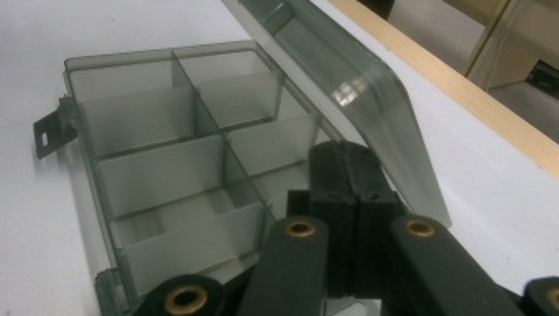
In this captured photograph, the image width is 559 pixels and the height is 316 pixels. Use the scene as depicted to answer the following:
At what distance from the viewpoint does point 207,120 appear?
0.699ft

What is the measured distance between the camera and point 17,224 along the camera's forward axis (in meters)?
0.190

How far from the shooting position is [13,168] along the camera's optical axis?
0.699 feet

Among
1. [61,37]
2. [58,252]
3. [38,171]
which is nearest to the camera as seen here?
[58,252]

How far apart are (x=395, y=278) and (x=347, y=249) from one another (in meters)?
0.012

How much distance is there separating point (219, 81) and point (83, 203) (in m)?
0.104

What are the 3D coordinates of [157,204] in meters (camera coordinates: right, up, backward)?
(-0.068, -0.026, -0.205)

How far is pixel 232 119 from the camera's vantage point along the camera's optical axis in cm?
25.5

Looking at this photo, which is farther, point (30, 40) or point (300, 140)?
point (30, 40)

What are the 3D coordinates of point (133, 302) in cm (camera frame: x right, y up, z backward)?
(-5.1, -5.1, -13.1)

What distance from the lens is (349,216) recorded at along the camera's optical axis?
0.077 meters

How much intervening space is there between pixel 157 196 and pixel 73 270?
0.051 metres

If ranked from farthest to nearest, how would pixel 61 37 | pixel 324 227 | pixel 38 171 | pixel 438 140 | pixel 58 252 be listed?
pixel 61 37 > pixel 438 140 > pixel 38 171 > pixel 58 252 > pixel 324 227

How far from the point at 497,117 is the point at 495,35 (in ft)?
4.449

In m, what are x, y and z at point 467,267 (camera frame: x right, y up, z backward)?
(0.032, -0.019, -0.059)

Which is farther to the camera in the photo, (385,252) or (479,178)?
(479,178)

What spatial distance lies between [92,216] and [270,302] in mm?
175

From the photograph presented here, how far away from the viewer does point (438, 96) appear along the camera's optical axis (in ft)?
1.123

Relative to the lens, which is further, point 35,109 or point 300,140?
point 35,109

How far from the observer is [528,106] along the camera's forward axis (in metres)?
1.686

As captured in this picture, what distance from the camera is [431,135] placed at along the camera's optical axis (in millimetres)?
294

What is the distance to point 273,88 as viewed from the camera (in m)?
0.254

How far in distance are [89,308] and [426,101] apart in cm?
30.6
